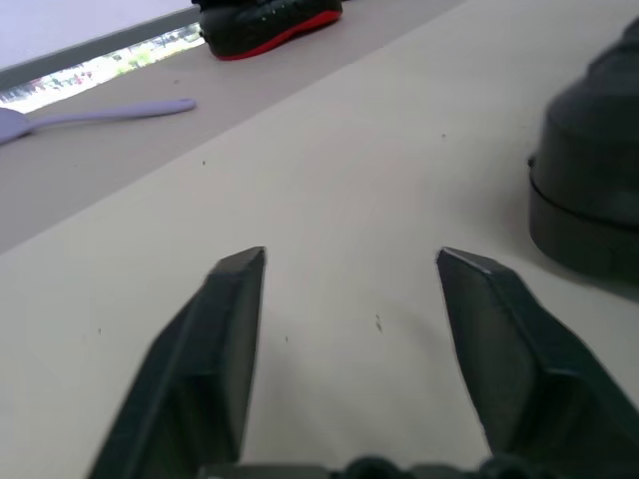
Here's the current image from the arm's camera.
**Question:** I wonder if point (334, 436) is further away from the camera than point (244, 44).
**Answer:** No

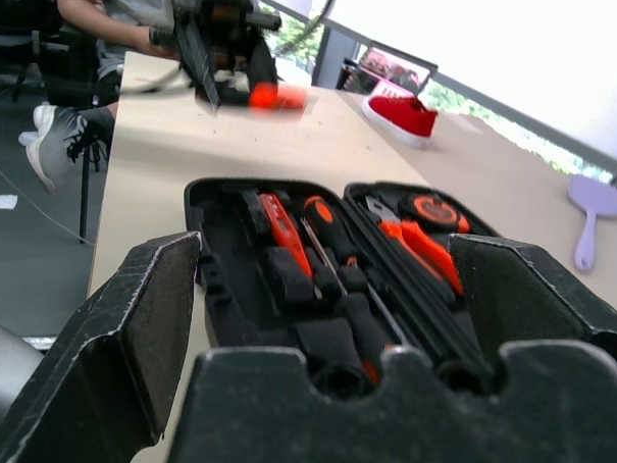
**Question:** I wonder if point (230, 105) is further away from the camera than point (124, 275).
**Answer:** Yes

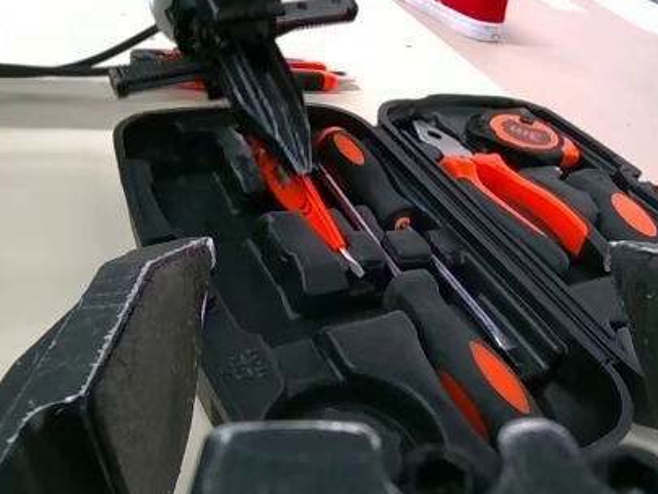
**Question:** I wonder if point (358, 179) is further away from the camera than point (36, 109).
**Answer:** No

